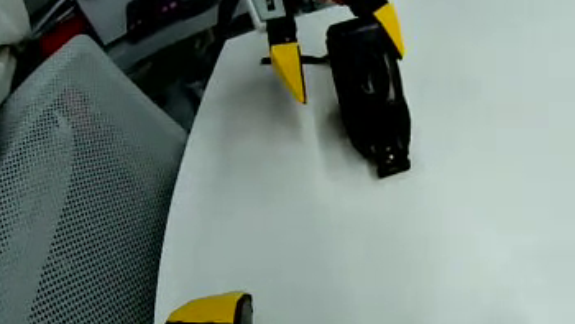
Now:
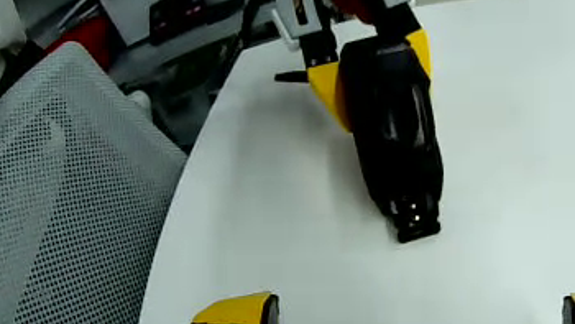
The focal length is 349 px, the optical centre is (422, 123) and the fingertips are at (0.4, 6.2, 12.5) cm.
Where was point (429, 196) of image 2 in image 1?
[399, 139]
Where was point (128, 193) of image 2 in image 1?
[138, 169]
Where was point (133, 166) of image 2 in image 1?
[142, 146]
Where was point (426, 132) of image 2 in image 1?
[396, 90]
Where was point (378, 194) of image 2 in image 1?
[359, 141]
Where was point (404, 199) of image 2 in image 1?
[381, 145]
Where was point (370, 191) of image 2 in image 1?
[352, 141]
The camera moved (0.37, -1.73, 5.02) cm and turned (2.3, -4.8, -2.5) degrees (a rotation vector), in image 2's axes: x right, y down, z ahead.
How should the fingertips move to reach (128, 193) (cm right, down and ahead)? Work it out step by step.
Same point in image 1: (138, 169)
Lens distortion: too large to triangulate
Depth ~ 20.6 cm
Right of the camera ~ -24.0 cm
Down from the camera ~ 5.7 cm
From the fingertips = (right, down, depth) - fingertips = (-24.0, 5.7, 20.6) - (0.4, 6.2, 12.5) = (-24.4, -0.5, 8.1) cm
If I closed now, would that point be between the fingertips? no
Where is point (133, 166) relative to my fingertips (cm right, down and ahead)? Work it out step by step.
Same point in image 1: (142, 146)
Lens distortion: too large to triangulate
Depth ~ 22.0 cm
Right of the camera ~ -24.6 cm
Down from the camera ~ 3.7 cm
From the fingertips = (right, down, depth) - fingertips = (-24.6, 3.7, 22.0) - (0.4, 6.2, 12.5) = (-25.0, -2.5, 9.5) cm
If I closed now, would that point be between the fingertips? no
